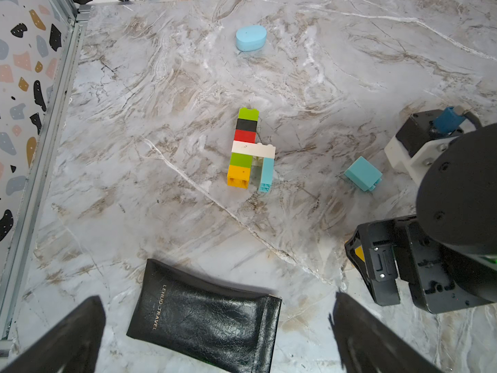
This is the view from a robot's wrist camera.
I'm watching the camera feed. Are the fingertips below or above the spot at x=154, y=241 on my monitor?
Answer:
The fingertips appear below the spot at x=154, y=241 in the picture.
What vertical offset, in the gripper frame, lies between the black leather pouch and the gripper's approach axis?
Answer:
You need 185 millimeters down.
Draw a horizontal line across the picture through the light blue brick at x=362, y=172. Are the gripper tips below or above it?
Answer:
The gripper tips appear below the light blue brick at x=362, y=172 in the picture.
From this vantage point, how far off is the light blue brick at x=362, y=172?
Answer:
Somewhere near 343 millimeters.
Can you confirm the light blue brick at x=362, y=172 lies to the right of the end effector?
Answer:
yep
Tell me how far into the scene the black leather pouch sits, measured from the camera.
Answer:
Roughly 279 millimeters from the viewpoint.
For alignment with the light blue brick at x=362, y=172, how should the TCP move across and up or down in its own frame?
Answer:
The gripper should go 215 millimeters right and 62 millimeters down.
